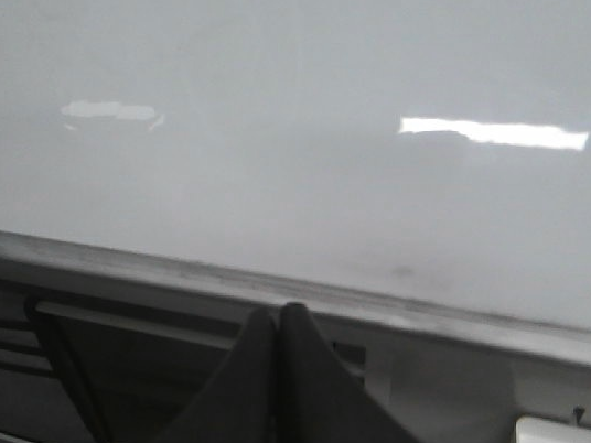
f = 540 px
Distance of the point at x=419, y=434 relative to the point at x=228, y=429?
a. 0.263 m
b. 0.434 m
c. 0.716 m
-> b. 0.434 m
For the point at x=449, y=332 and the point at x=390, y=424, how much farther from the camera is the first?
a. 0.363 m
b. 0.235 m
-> b. 0.235 m
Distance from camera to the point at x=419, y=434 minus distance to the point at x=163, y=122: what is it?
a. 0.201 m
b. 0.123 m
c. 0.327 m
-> b. 0.123 m
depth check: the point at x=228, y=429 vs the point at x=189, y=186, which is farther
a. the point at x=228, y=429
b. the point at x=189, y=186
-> b. the point at x=189, y=186
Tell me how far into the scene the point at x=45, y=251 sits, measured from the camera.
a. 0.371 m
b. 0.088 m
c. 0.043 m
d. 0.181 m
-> a. 0.371 m
